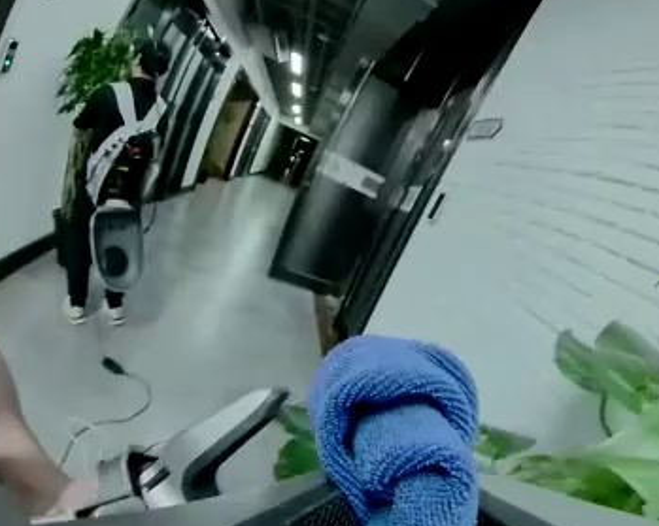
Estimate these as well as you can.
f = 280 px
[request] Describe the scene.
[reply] A tilted view looks down a hallway with a smooth grey floor, pale walls and a row of ceiling lights. A person in dark clothes stands on the left with straps across their back, near a tall plant. A rolled blue cloth, green leaves and a grey and black device are in the foreground.
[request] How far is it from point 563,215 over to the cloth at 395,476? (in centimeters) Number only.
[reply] 99
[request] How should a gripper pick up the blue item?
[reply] Close gently around its thick rolled part and lift slowly so it doesn't unroll.
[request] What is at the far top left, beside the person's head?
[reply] A leafy green plant.
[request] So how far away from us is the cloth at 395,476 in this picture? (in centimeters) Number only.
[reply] 6
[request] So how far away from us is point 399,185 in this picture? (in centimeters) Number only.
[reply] 306
